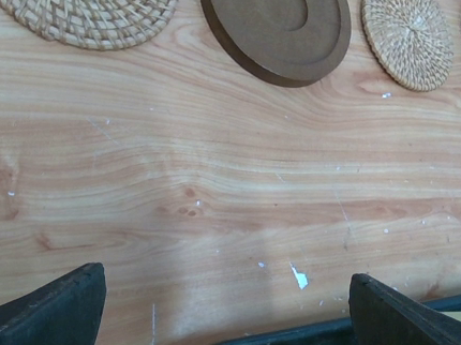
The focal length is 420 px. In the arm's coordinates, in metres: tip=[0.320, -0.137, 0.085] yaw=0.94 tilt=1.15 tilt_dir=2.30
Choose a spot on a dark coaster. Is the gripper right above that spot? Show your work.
Dark coaster: pixel (279, 18)
Spot straight below the gripper: (164, 291)
Gap right in the image ~ 0.062 m
Gap up in the image ~ 0.176 m
Image right, in the arm's axes = (cos(yaw), sin(yaw)) = (cos(0.94), sin(0.94)) = (0.590, 0.808)
Image up, in the arm's axes = (-sin(yaw), cos(yaw)) = (-0.808, 0.590)
Move = gap right * image right + gap up * image up = 0.062 * (0.590, 0.808) + 0.176 * (-0.808, 0.590) = (-0.106, 0.154) m
Target = tip + move = (0.320, -0.137) + (-0.106, 0.154) = (0.214, 0.017) m
Distance to move = sqrt((-0.106)**2 + 0.154**2) = 0.187 m
Lined up (within 0.02 m)? 0.187 >= 0.02, so no
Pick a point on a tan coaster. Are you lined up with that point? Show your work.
Tan coaster: pixel (95, 8)
Spot straight below the gripper: (164, 291)
Gap right in the image ~ -0.050 m
Gap up in the image ~ 0.142 m
Image right, in the arm's axes = (cos(yaw), sin(yaw)) = (cos(0.94), sin(0.94)) = (0.590, 0.808)
Image up, in the arm's axes = (-sin(yaw), cos(yaw)) = (-0.808, 0.590)
Move = gap right * image right + gap up * image up = -0.050 * (0.590, 0.808) + 0.142 * (-0.808, 0.590) = (-0.144, 0.043) m
Target = tip + move = (0.320, -0.137) + (-0.144, 0.043) = (0.176, -0.094) m
Distance to move = sqrt((-0.144)**2 + 0.043**2) = 0.150 m
Lined up (within 0.02 m)? 0.150 >= 0.02, so no
